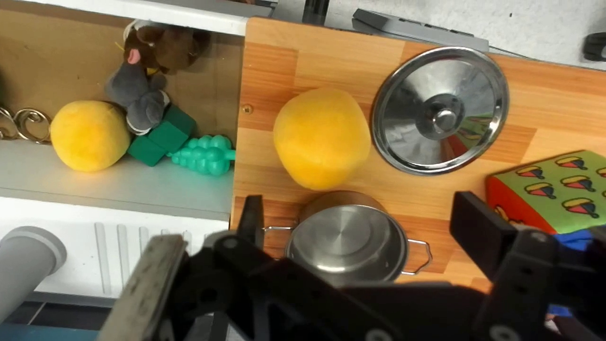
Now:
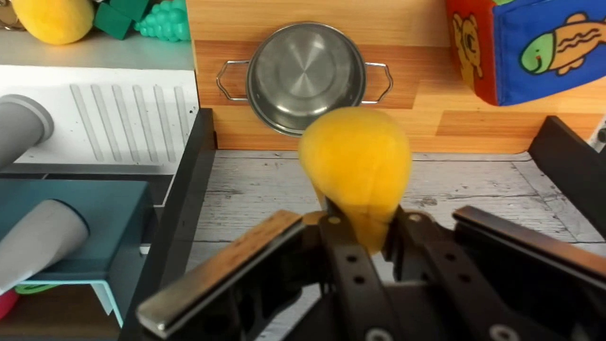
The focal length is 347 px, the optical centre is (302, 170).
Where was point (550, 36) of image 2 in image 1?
out of view
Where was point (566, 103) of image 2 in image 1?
hidden
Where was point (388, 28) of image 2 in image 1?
[429, 203]
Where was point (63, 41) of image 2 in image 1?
[93, 170]
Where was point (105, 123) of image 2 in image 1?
[122, 260]
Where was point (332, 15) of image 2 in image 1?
[376, 188]
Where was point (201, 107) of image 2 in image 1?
hidden
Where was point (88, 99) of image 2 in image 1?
[111, 237]
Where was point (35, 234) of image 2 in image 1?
out of view
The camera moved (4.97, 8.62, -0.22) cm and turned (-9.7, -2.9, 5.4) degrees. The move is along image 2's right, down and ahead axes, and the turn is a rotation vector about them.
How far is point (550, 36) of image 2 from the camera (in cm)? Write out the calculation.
Match in image 1: out of view, so can't triangulate
Depth ~ 20.9 cm
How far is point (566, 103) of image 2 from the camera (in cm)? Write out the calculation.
Match in image 1: hidden, so can't triangulate
Depth ~ 33.0 cm
